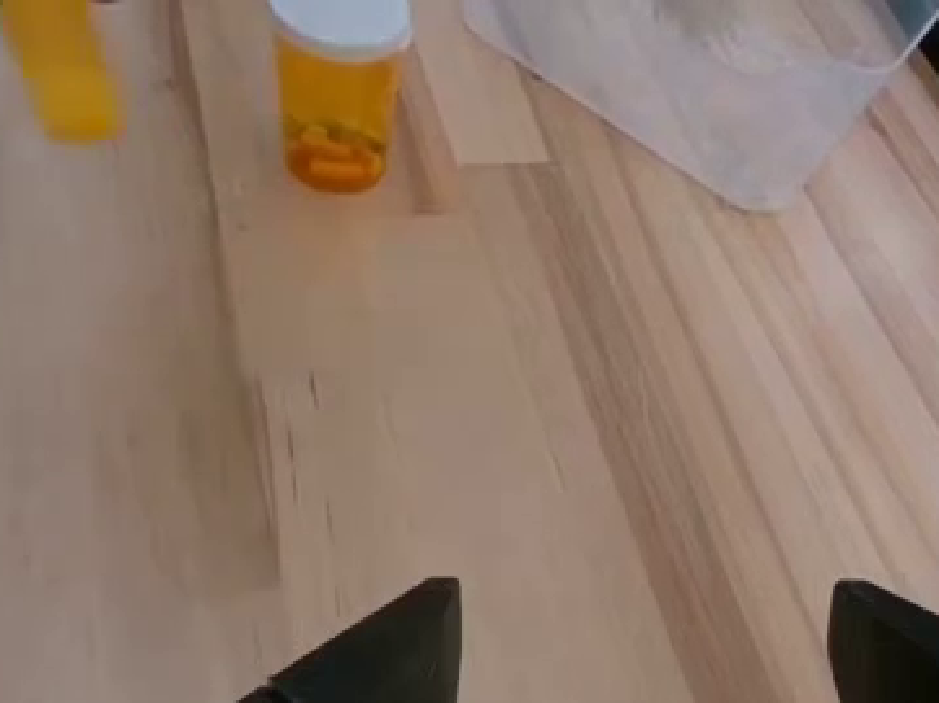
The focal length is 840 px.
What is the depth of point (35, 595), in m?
0.224
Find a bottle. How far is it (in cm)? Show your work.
Pixel: (328, 89)
Endpoints: (278, 93), (395, 93)
Size in the image = 395 − 278 = 117 px
Real size ≈ 4.0 cm
Distance from the camera = focal length × real size / size in the image = 840 × 4.0 / 117 = 28.7 cm
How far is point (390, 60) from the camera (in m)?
0.276
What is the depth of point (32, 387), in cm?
25.1
